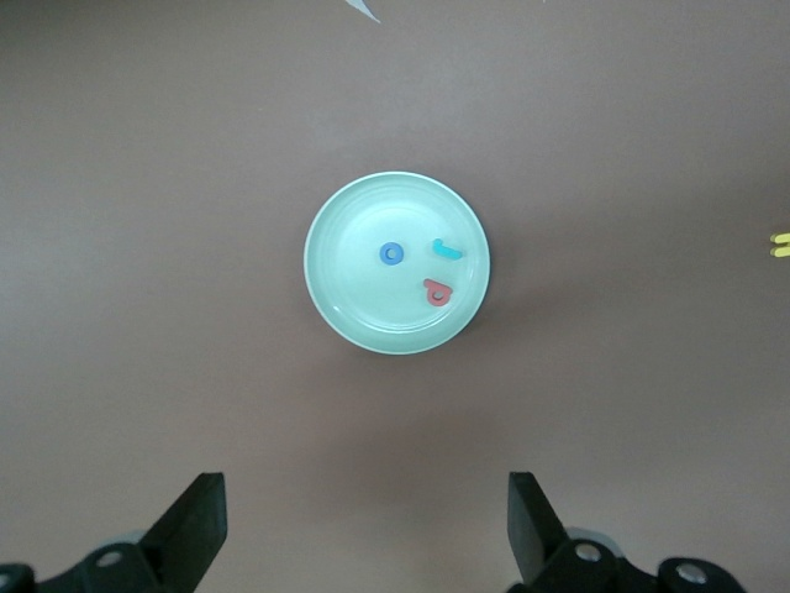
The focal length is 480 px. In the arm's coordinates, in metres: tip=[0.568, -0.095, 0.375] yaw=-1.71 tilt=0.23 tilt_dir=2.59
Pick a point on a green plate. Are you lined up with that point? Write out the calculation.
Green plate: pixel (396, 247)
Spot straight below the gripper: (420, 257)
Gap right in the image ≈ -0.026 m
Gap up in the image ≈ 0.012 m
Image right, in the arm's axes = (cos(yaw), sin(yaw)) = (cos(-1.71), sin(-1.71)) = (-0.139, -0.990)
Image up, in the arm's axes = (-sin(yaw), cos(yaw)) = (0.990, -0.139)
Move = gap right × image right + gap up × image up = -0.026 × (-0.139, -0.990) + 0.012 × (0.990, -0.139) = (0.015, 0.024) m
New position = tip + move = (0.568, -0.095) + (0.015, 0.024) = (0.583, -0.071) m
Distance to move = √(0.015² + 0.024²) = 0.028 m
Lined up (within 0.02 m)? 0.028 ≥ 0.02, so no
